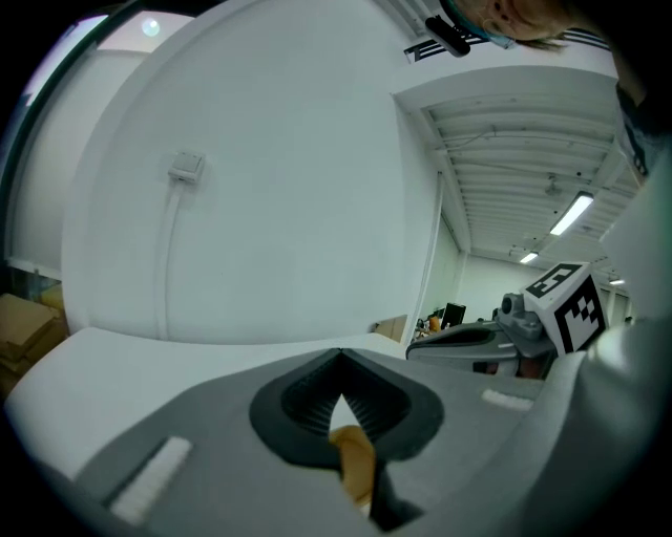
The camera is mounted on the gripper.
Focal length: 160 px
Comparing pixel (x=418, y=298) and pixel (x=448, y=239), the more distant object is pixel (x=448, y=239).
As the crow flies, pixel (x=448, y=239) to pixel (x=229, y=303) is 351.0 cm.
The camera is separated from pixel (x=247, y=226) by 44.1 cm.
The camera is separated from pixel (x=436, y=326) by 209.4 cm.
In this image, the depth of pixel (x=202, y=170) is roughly 31.6 cm.
